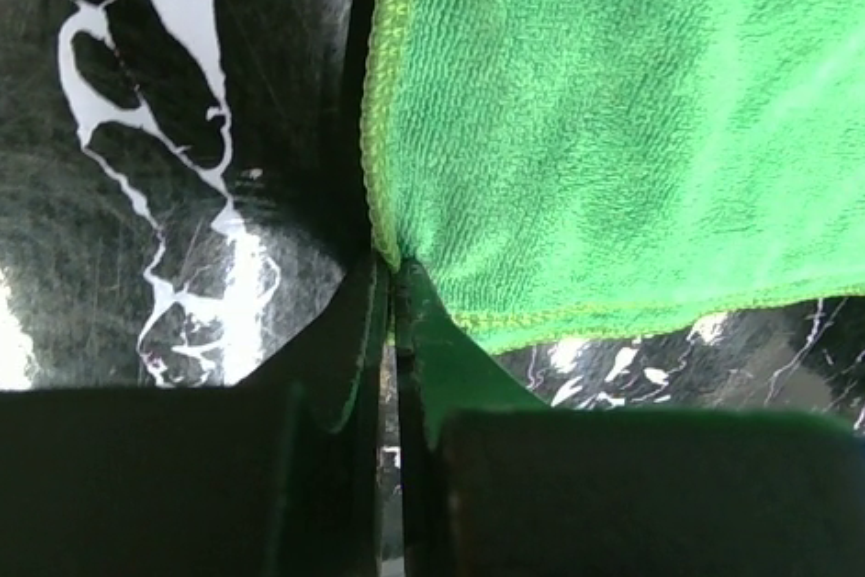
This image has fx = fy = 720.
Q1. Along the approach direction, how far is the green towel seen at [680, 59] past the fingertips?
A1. 2.6cm.

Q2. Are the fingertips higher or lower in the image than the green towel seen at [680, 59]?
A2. Lower.

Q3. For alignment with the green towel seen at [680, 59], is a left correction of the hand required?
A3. No.

